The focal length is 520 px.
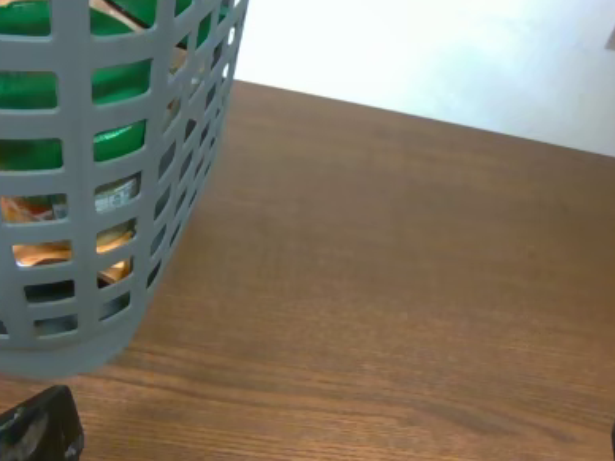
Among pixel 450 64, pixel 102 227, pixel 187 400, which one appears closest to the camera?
pixel 102 227

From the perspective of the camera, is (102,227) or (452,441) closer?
(102,227)

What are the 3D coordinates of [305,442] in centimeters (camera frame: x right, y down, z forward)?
(-0.1, 10.7, 26.2)

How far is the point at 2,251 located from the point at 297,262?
20.1 centimetres

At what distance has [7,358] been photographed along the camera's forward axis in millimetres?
262

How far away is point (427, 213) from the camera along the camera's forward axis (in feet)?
1.476

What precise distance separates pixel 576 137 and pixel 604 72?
0.086m

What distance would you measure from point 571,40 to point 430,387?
0.467 meters

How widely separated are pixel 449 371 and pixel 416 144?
0.996ft

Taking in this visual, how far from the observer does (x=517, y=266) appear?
408mm

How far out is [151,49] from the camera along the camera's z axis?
171 mm

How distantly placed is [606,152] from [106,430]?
0.653m

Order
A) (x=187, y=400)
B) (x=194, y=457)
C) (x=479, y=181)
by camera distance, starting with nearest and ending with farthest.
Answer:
1. (x=194, y=457)
2. (x=187, y=400)
3. (x=479, y=181)

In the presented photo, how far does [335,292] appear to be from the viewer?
0.352 meters

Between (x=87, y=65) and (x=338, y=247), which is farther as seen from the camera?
(x=338, y=247)

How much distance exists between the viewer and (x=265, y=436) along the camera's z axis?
262 millimetres

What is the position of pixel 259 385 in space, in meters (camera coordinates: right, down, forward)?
(-0.026, 0.085, 0.285)

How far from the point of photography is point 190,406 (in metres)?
0.269

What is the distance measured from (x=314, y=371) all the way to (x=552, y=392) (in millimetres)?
152

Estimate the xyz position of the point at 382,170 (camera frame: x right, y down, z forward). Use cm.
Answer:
(7.4, -5.9, 49.6)

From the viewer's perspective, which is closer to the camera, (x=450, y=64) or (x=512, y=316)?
(x=512, y=316)

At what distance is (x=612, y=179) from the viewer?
579 mm

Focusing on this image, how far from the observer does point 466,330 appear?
34.3 centimetres
